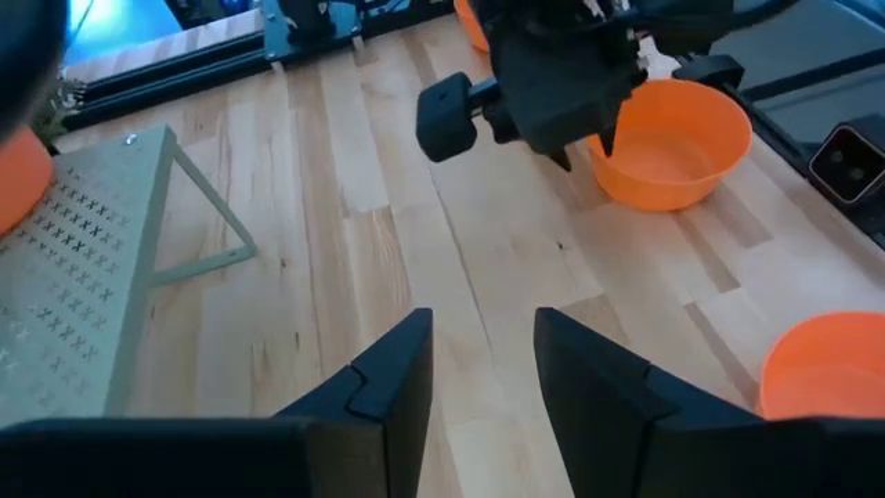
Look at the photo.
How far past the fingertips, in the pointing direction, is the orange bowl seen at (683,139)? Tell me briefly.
29.7 centimetres from the fingertips.

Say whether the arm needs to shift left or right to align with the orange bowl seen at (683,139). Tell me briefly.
Right, judging by the image.

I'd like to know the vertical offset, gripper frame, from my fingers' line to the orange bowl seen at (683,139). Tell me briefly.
1.7 centimetres up.

